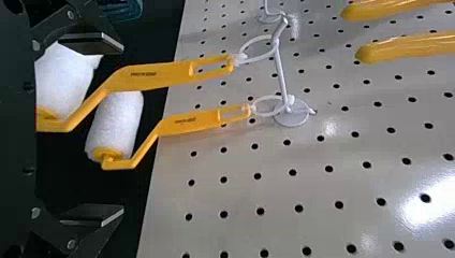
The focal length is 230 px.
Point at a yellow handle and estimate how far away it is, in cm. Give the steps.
Location: (428, 44)
Endpoints: (404, 37), (406, 56)
Span in pixels = √((406 - 404)² + (56 - 37)²) = 19 px
True span ≈ 1.1 cm
Distance from the camera = focal length × true span / span in pixels = 230 × 1.1 / 19 = 13.3 cm
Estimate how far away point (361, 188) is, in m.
0.176
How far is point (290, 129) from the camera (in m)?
0.217
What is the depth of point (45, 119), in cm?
15.8
